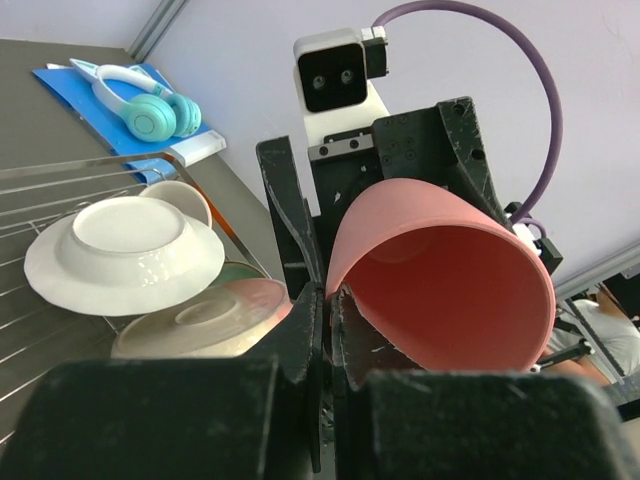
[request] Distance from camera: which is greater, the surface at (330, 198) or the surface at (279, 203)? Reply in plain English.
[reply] When the surface at (330, 198) and the surface at (279, 203) are compared by camera distance, the farther is the surface at (330, 198).
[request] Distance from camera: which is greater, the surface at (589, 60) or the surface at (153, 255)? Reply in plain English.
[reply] When the surface at (589, 60) and the surface at (153, 255) are compared by camera distance, the farther is the surface at (589, 60).
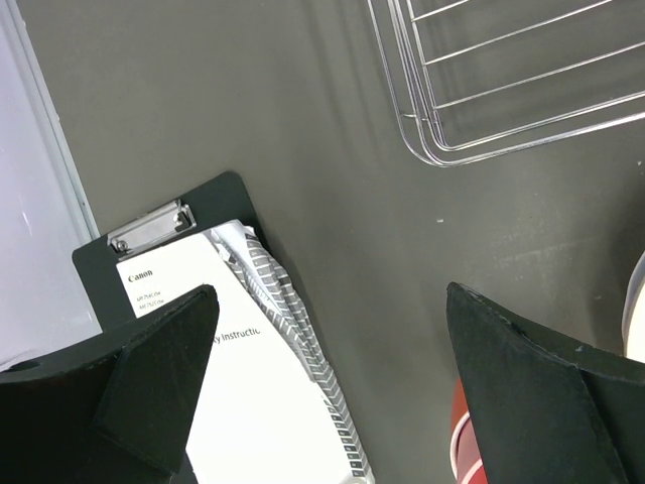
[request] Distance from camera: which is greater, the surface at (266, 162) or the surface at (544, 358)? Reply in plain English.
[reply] When the surface at (266, 162) and the surface at (544, 358) are compared by camera distance, the farther is the surface at (266, 162).
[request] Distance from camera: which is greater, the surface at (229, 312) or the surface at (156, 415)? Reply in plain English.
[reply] When the surface at (229, 312) and the surface at (156, 415) are compared by camera distance, the farther is the surface at (229, 312).
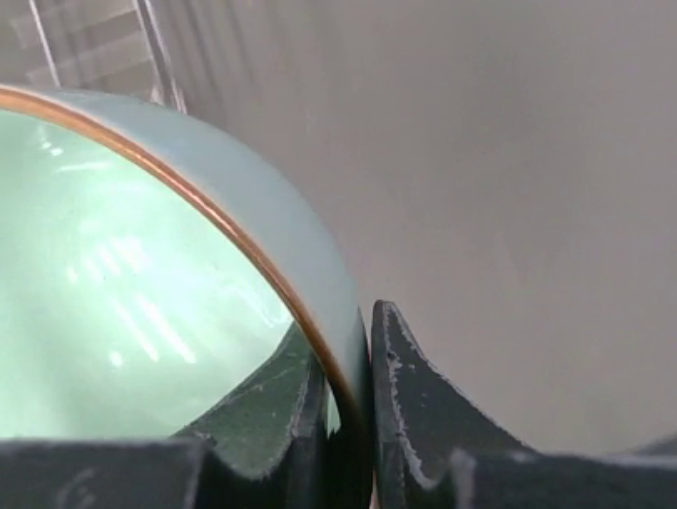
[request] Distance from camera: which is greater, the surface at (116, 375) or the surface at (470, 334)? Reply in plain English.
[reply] When the surface at (116, 375) and the surface at (470, 334) are compared by camera distance, the farther is the surface at (470, 334).
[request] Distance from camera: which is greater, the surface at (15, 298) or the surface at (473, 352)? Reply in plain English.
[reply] When the surface at (15, 298) and the surface at (473, 352) are compared by camera distance, the farther is the surface at (473, 352).
